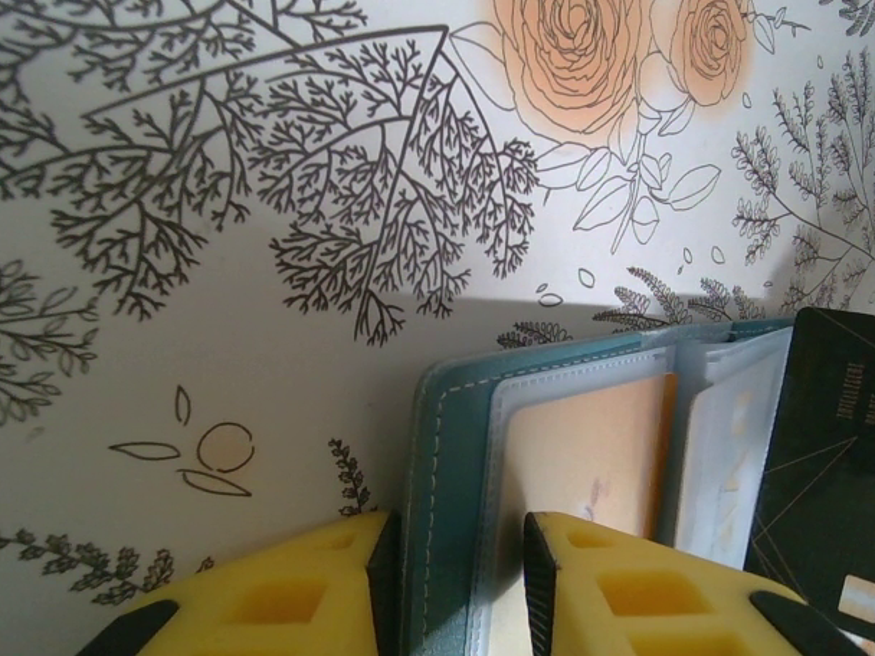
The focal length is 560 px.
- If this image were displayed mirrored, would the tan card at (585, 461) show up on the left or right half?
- left
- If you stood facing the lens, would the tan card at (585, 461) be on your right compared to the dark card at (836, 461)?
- yes
